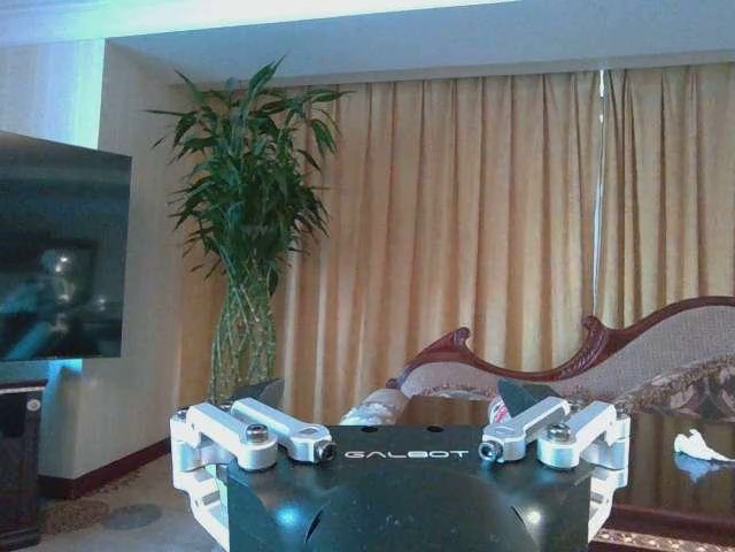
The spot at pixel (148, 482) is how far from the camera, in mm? Estimated at 2363 millimeters.
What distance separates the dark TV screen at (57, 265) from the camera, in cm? It's about 193.6 centimeters away.
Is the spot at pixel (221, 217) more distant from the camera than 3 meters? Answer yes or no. no
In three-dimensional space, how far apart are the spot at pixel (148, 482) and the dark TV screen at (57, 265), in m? I get 1.224 meters.
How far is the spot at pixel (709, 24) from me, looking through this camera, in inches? Its depth is about 79.6 inches.
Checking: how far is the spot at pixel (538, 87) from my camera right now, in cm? It's roughly 258.8 centimeters from the lens.
